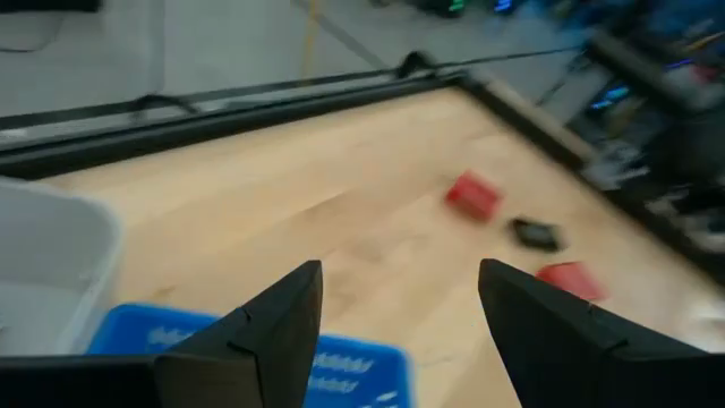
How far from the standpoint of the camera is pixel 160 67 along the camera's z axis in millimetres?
1780

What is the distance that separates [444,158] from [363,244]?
0.221 m

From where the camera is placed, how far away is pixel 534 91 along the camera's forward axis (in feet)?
11.393

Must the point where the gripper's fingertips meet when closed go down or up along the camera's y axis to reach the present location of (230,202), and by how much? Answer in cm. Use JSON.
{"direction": "up", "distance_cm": 2.4}

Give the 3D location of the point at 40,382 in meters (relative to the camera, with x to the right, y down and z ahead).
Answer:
(-0.032, 0.017, 0.036)

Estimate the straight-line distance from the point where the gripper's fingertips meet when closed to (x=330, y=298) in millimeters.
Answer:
183

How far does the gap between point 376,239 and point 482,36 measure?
4.924 meters

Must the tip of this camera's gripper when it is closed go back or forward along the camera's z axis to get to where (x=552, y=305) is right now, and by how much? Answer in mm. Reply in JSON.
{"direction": "back", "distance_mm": 36}

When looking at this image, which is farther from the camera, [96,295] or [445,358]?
[445,358]

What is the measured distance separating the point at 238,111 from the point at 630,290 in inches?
19.75

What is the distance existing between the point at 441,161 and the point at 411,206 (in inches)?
4.74

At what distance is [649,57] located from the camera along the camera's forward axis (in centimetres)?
90.6

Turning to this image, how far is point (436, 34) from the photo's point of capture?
390.3 cm

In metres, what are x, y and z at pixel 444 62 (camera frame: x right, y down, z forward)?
(0.730, -1.336, 3.376)

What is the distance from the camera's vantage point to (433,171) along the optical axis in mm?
463

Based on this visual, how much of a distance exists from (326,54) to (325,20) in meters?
0.631

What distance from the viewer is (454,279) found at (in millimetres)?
346

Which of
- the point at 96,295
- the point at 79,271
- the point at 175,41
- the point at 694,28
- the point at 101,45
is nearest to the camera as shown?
the point at 96,295

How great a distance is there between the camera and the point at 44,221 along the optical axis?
18.0 centimetres

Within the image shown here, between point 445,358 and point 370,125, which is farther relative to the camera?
point 370,125

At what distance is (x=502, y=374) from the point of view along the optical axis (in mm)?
293

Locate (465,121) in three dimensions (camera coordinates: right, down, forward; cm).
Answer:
(16.4, -14.2, 60.6)

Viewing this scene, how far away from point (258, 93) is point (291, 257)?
184.8cm

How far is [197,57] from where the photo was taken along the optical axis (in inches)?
77.32

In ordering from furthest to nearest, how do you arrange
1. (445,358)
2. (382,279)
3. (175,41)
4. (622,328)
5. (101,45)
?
1. (175,41)
2. (101,45)
3. (382,279)
4. (445,358)
5. (622,328)

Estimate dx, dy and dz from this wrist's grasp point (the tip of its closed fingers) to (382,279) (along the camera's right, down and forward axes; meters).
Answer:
(0.004, 0.042, 0.203)

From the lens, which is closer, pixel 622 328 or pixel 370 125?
pixel 622 328
